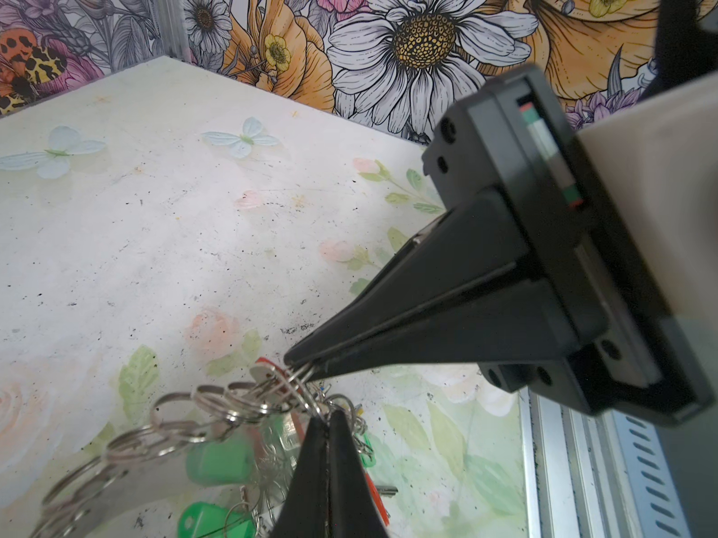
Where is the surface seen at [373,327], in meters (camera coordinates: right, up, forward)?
(0.004, -0.016, 0.091)

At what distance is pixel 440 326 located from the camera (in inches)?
3.48

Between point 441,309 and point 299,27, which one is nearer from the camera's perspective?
point 441,309

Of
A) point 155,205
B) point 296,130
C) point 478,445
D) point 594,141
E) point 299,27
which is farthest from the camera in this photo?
point 299,27

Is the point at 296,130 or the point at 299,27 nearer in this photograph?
the point at 296,130

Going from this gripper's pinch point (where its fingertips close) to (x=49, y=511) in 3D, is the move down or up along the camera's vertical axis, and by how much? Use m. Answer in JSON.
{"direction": "down", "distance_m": 0.090}

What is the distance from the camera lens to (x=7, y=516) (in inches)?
6.52

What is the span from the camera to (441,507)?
0.233 meters

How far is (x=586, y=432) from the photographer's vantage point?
301 millimetres

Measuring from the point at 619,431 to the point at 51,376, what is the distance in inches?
19.15

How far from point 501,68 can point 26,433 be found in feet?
2.341

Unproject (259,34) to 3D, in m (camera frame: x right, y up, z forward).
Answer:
(-0.203, 0.444, 0.582)

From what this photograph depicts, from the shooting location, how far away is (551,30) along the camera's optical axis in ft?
1.575

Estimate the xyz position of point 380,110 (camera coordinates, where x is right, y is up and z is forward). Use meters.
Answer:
(0.042, 0.306, 0.621)

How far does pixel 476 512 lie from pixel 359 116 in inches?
24.64

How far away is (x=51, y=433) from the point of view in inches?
7.59

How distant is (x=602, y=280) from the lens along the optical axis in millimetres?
91

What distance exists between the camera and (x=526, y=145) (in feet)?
0.285

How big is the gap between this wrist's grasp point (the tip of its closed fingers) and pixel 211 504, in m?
0.164

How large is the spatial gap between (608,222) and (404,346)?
62 millimetres

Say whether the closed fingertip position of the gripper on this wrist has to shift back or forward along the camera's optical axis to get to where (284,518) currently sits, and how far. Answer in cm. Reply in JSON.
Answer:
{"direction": "back", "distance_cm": 3.5}

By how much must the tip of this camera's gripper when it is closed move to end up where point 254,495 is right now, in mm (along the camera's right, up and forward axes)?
(-60, -92, 104)

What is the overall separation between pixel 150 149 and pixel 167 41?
1.300 feet

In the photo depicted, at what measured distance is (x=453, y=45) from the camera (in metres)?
0.523

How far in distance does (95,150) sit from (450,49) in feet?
1.871

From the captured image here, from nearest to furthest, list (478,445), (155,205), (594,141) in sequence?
(594,141), (478,445), (155,205)
